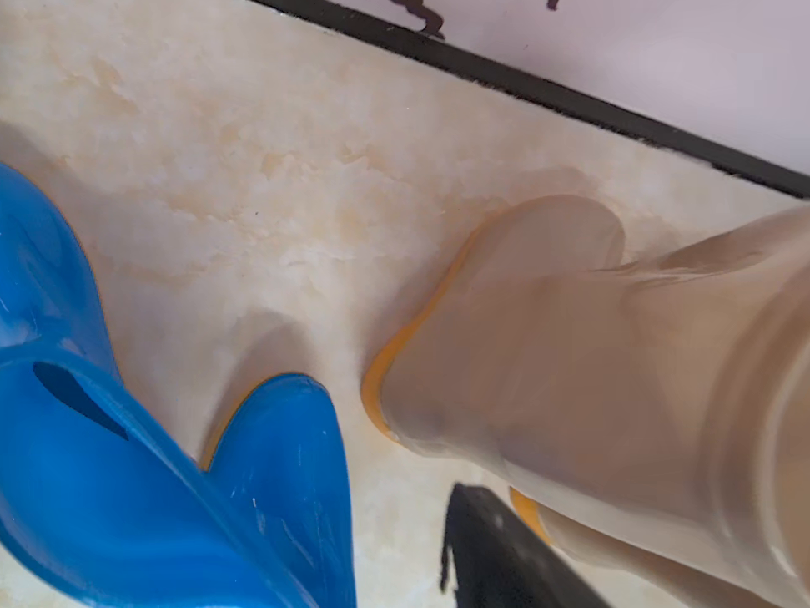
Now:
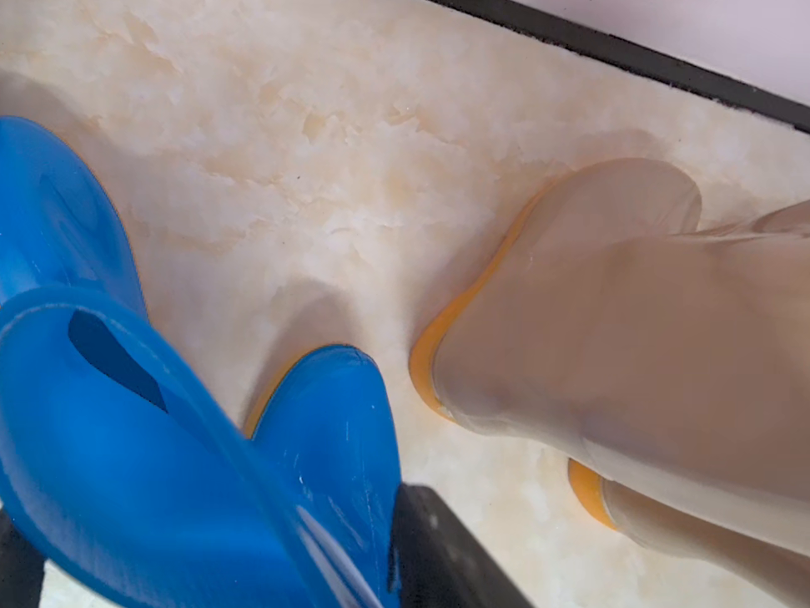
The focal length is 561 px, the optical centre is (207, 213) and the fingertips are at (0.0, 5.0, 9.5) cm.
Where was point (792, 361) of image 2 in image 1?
[660, 389]
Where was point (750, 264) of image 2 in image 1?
[641, 301]
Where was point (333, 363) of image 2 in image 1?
[287, 391]
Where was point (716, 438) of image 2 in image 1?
[604, 459]
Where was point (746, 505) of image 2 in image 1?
[627, 518]
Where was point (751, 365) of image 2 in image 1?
[631, 393]
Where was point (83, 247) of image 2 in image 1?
[49, 285]
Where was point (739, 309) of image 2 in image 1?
[626, 344]
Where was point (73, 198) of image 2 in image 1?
[40, 236]
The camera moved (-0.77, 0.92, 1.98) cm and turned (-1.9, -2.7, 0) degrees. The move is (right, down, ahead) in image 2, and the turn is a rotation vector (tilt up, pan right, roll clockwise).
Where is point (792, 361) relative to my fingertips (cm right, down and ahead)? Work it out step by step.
Match in image 1: (660, 389)
Lens distortion: small
With the camera's turn undone = (660, 389) rotated by (1.9, 2.7, 0) degrees = (701, 375)
Parallax in x = 701 − 792 = -91 px
Pixels from centre = 701 − 207 = 494 px
Depth = (focal length × move right − pixels from centre × move ahead) ÷ parallax = (561 × (-0.77) − 494 × 1.98) ÷ (-91) = (-431.97 − 978.12) ÷ (-91) = -1410.09 ÷ (-91) = 15.5 cm
Right of the camera ≈ 16.2 cm
Down from the camera ≈ 3.9 cm
Offset = (right, down, depth) − fingertips = (16.2, 3.9, 15.5) − (0.0, 5.0, 9.5) = (16.2, -1.1, 6.0) cm
If I closed now, would that point be between the fingertips? no
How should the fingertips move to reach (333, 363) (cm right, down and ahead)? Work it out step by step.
Match in image 1: (287, 391)
Lens distortion: small
With the camera's turn undone = (287, 391) rotated by (1.9, 2.7, 0) degrees = (313, 372)
Parallax in x = 313 − 333 = -20 px
Pixels from centre = 313 − 207 = 106 px
Depth = (focal length × move right − pixels from centre × move ahead) ÷ parallax = (561 × (-0.77) − 106 × 1.98) ÷ (-20) = (-431.97 − 209.88) ÷ (-20) = -641.85 ÷ (-20) = 32.1 cm
Right of the camera ≈ 7.2 cm
Down from the camera ≈ 8.1 cm
Offset = (right, down, depth) − fingertips = (7.2, 8.1, 32.1) − (0.0, 5.0, 9.5) = (7.2, 3.1, 22.6) cm
If I closed now, would that point be between the fingertips? no
